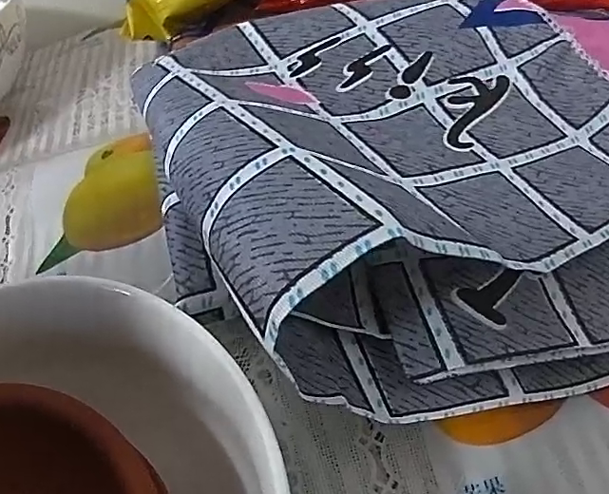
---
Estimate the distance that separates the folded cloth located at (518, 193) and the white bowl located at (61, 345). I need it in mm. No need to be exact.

135

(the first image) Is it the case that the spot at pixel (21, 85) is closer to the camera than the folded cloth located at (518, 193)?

no

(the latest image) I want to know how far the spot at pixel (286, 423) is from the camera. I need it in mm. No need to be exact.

158

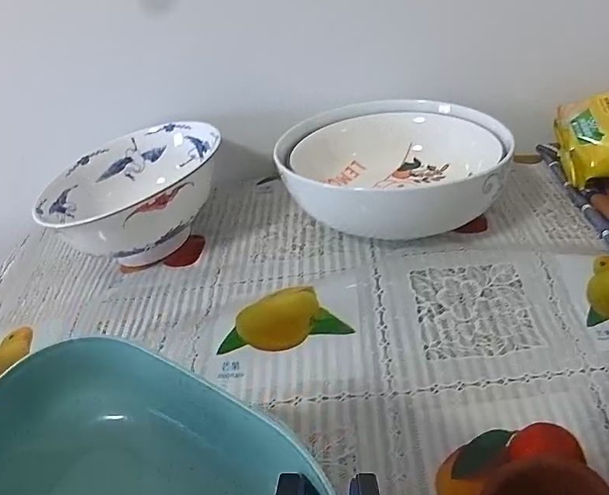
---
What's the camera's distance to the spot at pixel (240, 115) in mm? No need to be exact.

486

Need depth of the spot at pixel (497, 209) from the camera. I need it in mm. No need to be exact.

397

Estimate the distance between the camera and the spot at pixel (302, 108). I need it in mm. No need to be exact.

484

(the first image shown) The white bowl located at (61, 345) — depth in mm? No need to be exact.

130

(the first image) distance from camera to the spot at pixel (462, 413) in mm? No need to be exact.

137

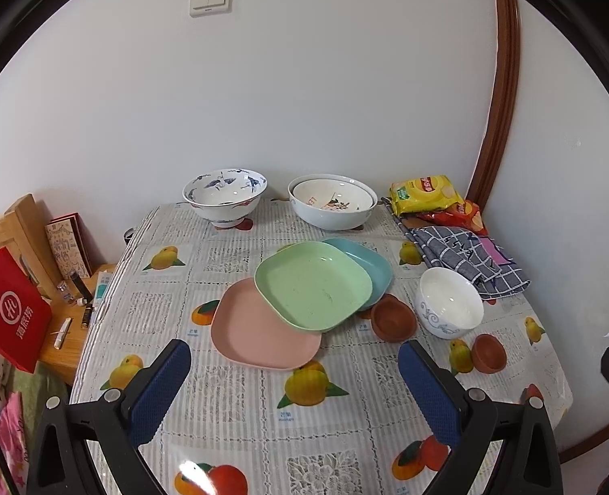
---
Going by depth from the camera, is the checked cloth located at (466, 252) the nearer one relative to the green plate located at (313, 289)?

no

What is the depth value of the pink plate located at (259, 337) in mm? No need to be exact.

312

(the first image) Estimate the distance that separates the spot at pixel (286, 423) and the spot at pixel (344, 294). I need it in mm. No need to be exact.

39

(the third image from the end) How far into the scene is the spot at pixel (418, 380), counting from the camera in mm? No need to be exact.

138

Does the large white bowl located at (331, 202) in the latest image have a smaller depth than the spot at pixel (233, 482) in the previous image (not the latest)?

no

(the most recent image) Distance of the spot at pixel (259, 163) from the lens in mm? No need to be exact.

580

